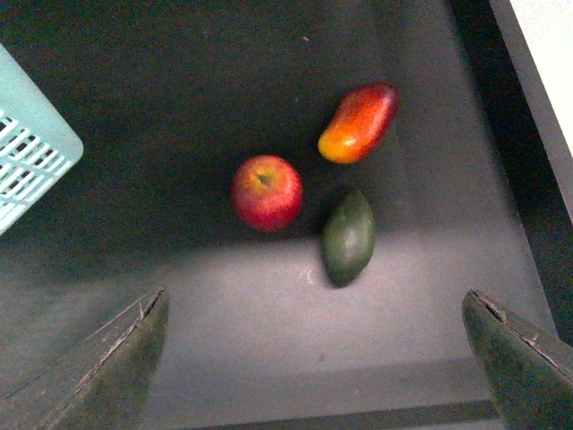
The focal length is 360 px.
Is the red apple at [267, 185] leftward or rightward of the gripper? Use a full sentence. In this image, the red apple at [267, 185] sits on the gripper's left.
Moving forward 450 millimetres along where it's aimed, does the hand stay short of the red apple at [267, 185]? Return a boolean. False
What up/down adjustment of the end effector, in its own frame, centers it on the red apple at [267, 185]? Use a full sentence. The up/down move of the end effector in its own frame that lines it up with the red apple at [267, 185] is 81 millimetres down.
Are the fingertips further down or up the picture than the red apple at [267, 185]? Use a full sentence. The fingertips are further down in the picture.
